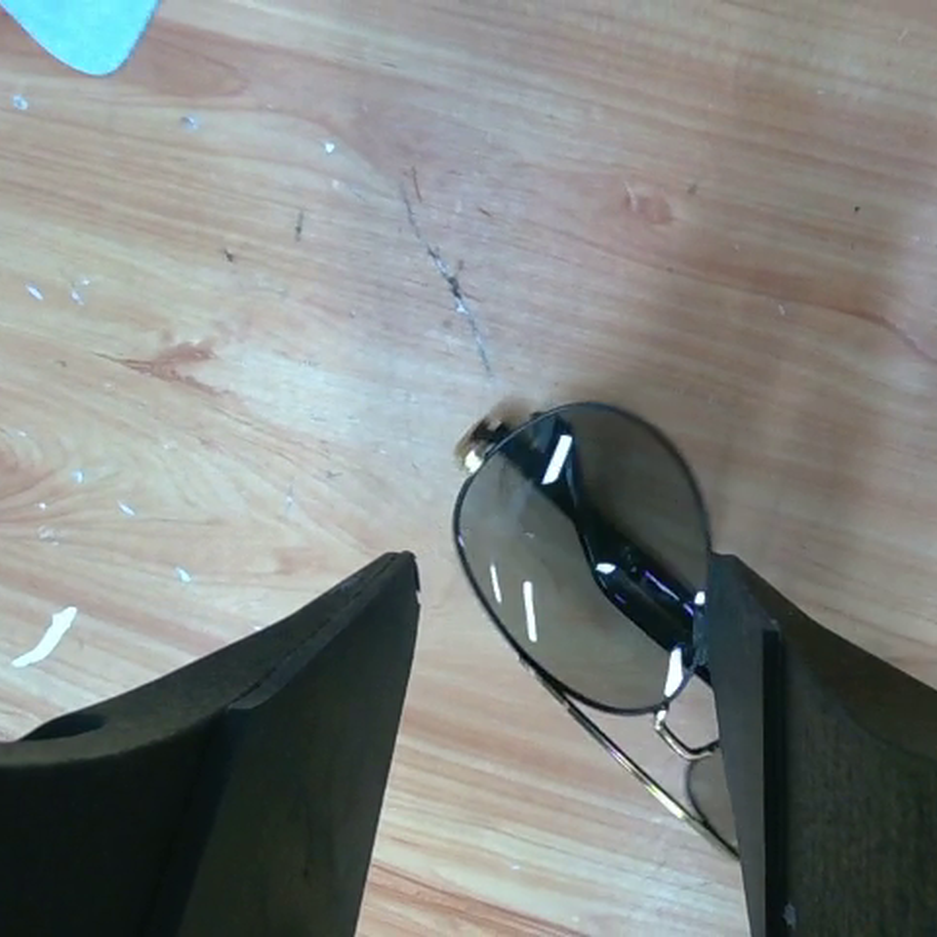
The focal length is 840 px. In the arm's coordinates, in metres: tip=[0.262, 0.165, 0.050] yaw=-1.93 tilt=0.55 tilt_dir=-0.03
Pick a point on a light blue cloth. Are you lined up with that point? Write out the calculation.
Light blue cloth: at (108, 38)
Going straight down, the gripper lands at: (590, 511)
Error right in the picture ≈ -0.096 m
Error up in the picture ≈ 0.092 m
Picture right, in the arm's axes = (cos(yaw), sin(yaw)) = (cos(-1.93), sin(-1.93)) = (-0.352, -0.936)
Picture up, in the arm's axes = (-sin(yaw), cos(yaw)) = (0.936, -0.352)
Move = error right * picture right + error up * picture up = -0.096 * (-0.352, -0.936) + 0.092 * (0.936, -0.352) = (0.120, 0.057) m
New position = tip + move = (0.262, 0.165) + (0.120, 0.057) = (0.382, 0.222) m
Length of the move = sqrt(0.120^2 + 0.057^2) = 0.133 m
Lined up (within 0.02 m)? 0.133 >= 0.02, so no
